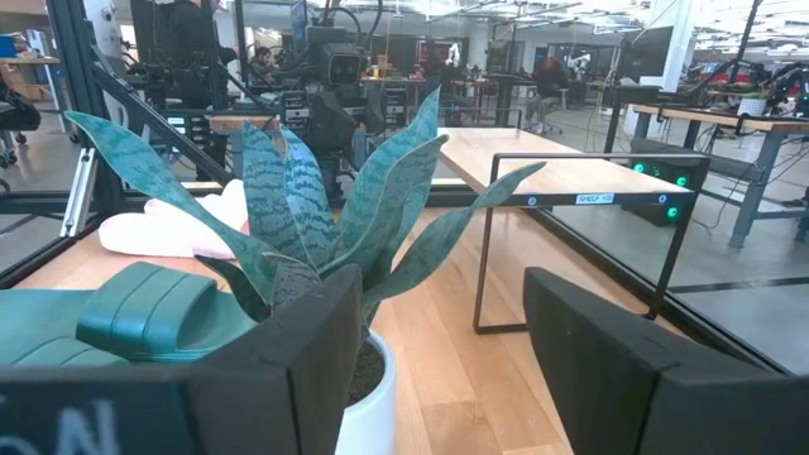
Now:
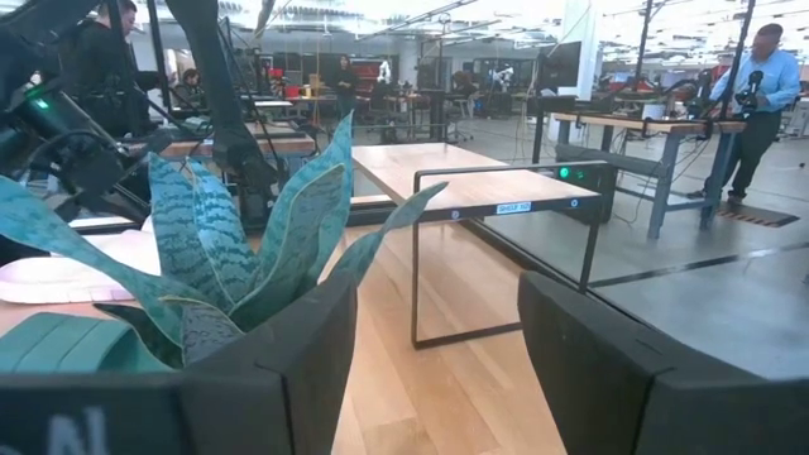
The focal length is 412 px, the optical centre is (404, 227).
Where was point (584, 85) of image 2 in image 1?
[671, 75]
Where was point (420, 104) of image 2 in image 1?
[487, 89]
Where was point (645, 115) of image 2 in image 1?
[741, 111]
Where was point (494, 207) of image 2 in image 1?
[574, 197]
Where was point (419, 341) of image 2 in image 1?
[480, 327]
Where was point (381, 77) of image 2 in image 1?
[449, 60]
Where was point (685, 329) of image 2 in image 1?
[765, 349]
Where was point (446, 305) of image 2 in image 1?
[510, 293]
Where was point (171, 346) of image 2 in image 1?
[259, 302]
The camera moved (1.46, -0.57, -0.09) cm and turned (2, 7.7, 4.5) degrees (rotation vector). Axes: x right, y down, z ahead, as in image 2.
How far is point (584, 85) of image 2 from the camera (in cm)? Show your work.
Match in image 1: (671, 75)
Lens distortion: small
With the camera's turn undone = (671, 75) rotated by (-2, -7.7, -4.5) degrees = (585, 84)
Parallax in x = 585 - 584 = 1 px, too small to triangulate
Depth by eye ≈ 352.0 cm
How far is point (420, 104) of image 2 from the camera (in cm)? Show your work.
Match in image 1: (487, 89)
Lens distortion: small
With the camera's turn undone = (487, 89) rotated by (-2, -7.7, -4.5) degrees = (420, 103)
Parallax in y = 103 - 104 = -1 px, too small to triangulate
Depth by eye ≈ 405.8 cm
